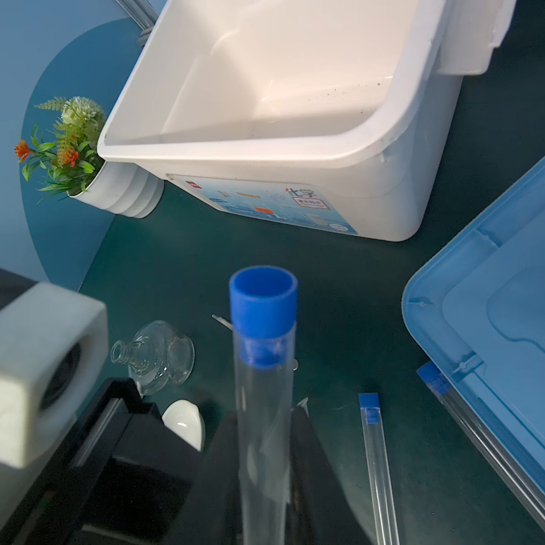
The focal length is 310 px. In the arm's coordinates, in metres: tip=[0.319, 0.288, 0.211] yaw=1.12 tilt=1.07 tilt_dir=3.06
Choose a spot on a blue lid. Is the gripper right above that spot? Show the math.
Blue lid: at (254, 313)
Going straight down, the gripper lands at: (394, 422)
Offset right in the picture ~ 0.022 m (as if seen from straight overhead; perspective puts the point's pixel left of the landing spot)
Offset up in the picture ~ 0.022 m
Picture right, in the arm's axes = (cos(yaw), sin(yaw)) = (cos(1.12), sin(1.12)) = (0.436, 0.900)
Picture up, in the arm's axes = (-sin(yaw), cos(yaw)) = (-0.900, 0.436)
Move = offset right * picture right + offset up * picture up = 0.022 * (0.436, 0.900) + 0.022 * (-0.900, 0.436) = (-0.010, 0.029) m
New position = tip + move = (0.319, 0.288) + (-0.010, 0.029) = (0.309, 0.317) m
Length of the move = sqrt((-0.010)**2 + 0.029**2) = 0.031 m
Lined up (within 0.02 m)? 0.031 >= 0.02, so no
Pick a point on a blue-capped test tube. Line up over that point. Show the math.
Blue-capped test tube: at (257, 350)
Going straight down, the gripper lands at: (394, 422)
Offset right in the picture ~ 0.018 m (as if seen from straight overhead; perspective puts the point's pixel left of the landing spot)
Offset up in the picture ~ 0.015 m
Picture right, in the arm's axes = (cos(yaw), sin(yaw)) = (cos(1.12), sin(1.12)) = (0.436, 0.900)
Picture up, in the arm's axes = (-sin(yaw), cos(yaw)) = (-0.900, 0.436)
Move = offset right * picture right + offset up * picture up = 0.018 * (0.436, 0.900) + 0.015 * (-0.900, 0.436) = (-0.006, 0.023) m
New position = tip + move = (0.319, 0.288) + (-0.006, 0.023) = (0.313, 0.311) m
Length of the move = sqrt((-0.006)**2 + 0.023**2) = 0.024 m
Lined up before the move (within 0.02 m)? 0.024 >= 0.02, so no
